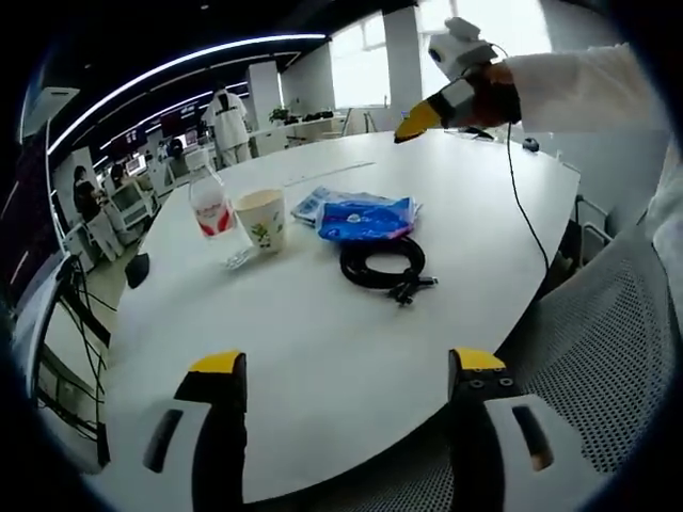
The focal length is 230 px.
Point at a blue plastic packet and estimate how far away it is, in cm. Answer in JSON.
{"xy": [347, 221], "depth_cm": 32.0}
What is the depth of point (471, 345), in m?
0.182
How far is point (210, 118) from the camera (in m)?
1.936
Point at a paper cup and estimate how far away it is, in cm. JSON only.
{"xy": [259, 210], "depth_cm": 27.6}
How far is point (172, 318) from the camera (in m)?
0.231
